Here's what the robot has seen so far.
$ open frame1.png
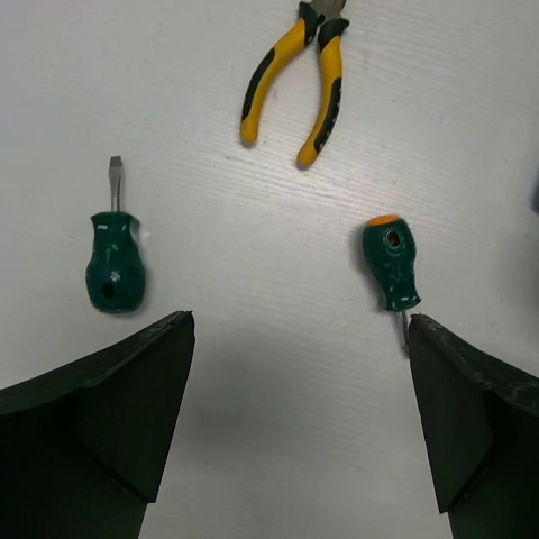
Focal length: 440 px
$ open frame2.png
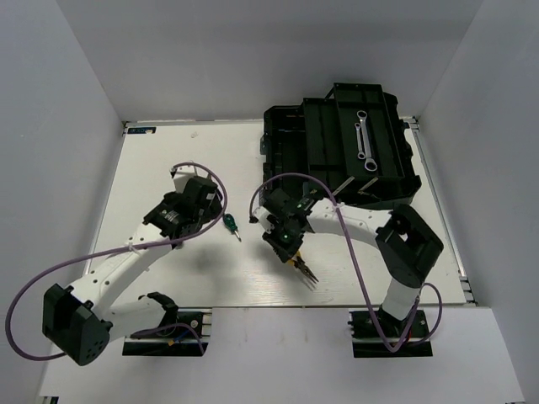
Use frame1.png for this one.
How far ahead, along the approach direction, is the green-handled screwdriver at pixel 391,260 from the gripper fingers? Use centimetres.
9.7
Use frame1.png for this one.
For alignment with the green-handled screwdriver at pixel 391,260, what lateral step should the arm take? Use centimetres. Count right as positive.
5.2
